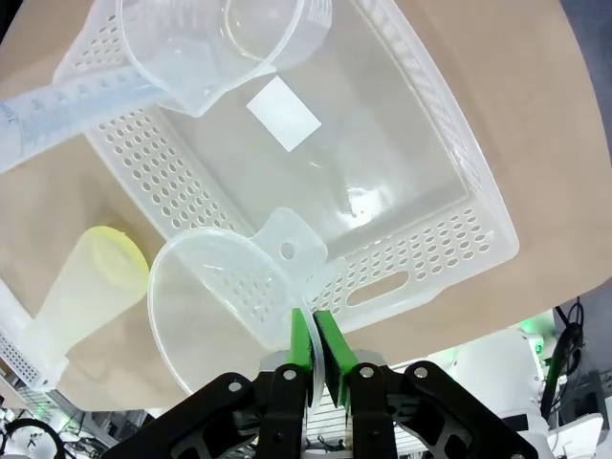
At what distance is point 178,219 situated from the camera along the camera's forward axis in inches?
10.17

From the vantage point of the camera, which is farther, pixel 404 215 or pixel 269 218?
pixel 269 218

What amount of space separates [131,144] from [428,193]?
0.240m

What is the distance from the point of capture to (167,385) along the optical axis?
51.3cm

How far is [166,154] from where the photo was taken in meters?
0.271

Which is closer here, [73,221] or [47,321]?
[73,221]

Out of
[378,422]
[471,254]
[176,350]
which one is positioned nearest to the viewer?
[378,422]

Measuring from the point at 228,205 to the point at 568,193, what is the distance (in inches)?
11.96

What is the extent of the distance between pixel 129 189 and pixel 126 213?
129 mm

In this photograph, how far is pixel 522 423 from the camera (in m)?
0.346

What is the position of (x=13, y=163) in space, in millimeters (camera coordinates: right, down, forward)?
(-130, -32, 112)

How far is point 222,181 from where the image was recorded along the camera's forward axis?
0.982 feet

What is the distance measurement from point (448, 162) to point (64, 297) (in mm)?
561

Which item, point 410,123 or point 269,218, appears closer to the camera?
point 410,123

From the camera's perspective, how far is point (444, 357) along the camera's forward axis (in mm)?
528

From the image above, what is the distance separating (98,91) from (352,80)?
17.2 centimetres

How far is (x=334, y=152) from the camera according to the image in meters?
0.268

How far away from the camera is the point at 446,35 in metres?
0.205

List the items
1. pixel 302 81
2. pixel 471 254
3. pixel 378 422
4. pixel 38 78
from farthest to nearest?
pixel 38 78, pixel 302 81, pixel 471 254, pixel 378 422

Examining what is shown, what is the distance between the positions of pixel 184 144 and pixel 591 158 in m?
0.354

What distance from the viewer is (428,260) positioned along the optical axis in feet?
0.797

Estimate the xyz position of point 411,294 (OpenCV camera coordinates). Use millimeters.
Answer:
(72, 41, 231)

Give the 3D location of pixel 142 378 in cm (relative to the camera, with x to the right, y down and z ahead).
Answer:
(-28.5, 24.8, 52.1)
